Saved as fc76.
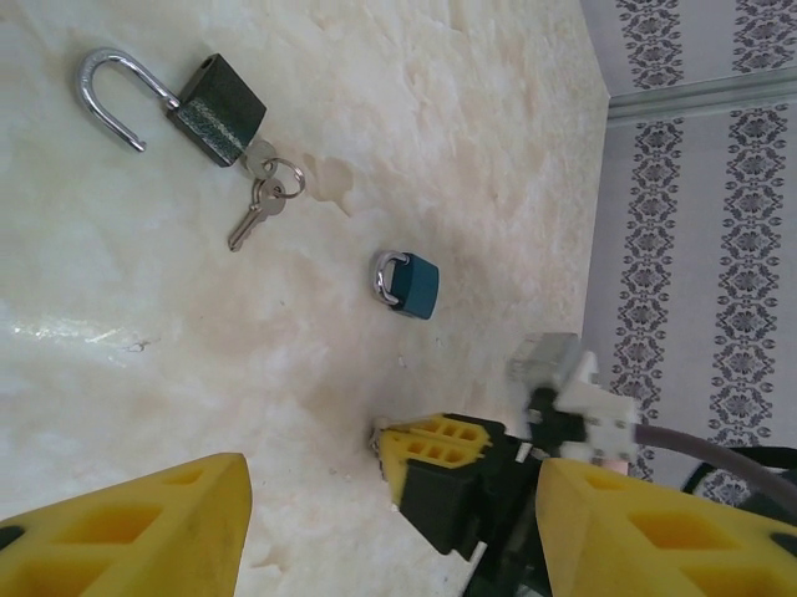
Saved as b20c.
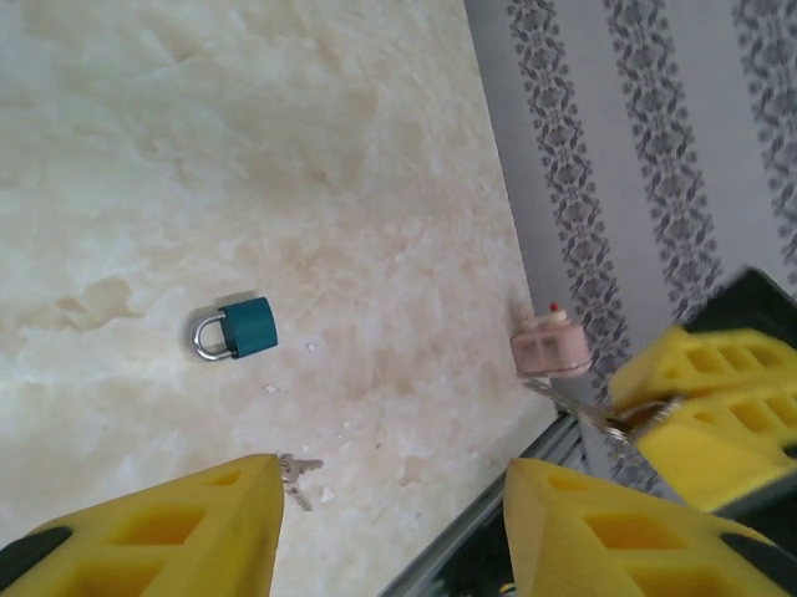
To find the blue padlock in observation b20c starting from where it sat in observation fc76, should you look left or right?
Left.
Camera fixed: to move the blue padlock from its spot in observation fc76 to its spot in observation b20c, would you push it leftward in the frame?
Yes.
